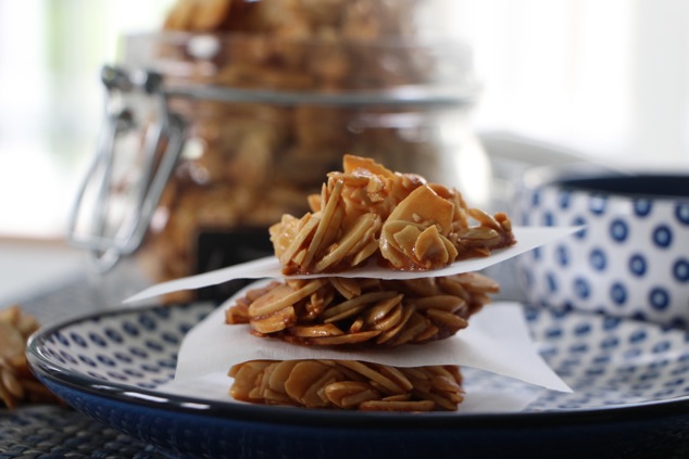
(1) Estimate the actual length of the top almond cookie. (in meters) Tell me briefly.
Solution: Best guess, 0.053m.
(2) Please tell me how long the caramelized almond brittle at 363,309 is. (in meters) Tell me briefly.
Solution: About 0.059m.
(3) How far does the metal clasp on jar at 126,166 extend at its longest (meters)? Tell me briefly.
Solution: Somewhere around 0.068m.
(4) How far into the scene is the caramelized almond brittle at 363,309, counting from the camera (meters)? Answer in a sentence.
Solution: The depth is 0.338m.
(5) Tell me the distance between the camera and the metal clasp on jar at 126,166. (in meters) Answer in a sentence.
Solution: I'd say 0.540m.
